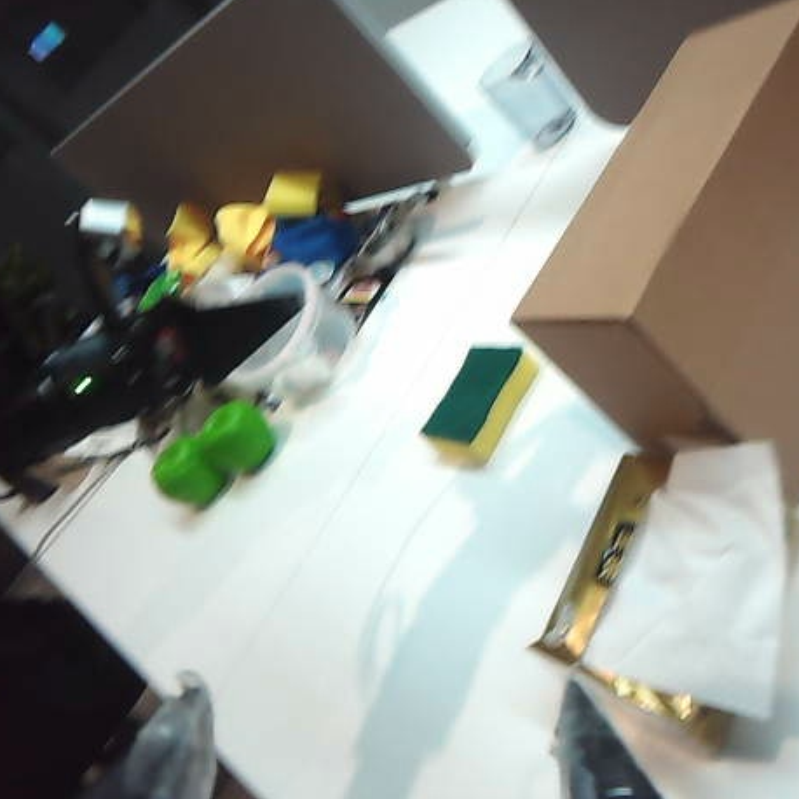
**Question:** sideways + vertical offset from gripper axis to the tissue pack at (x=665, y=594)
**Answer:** right 10.4 centimeters; down 21.6 centimeters

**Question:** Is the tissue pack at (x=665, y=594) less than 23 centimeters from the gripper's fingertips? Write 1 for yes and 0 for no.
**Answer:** 0

